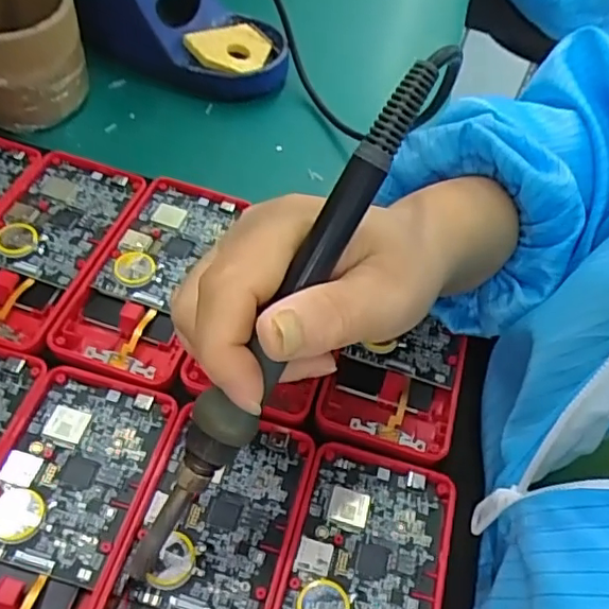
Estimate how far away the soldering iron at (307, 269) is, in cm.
21.4
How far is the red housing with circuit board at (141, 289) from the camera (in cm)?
32.2
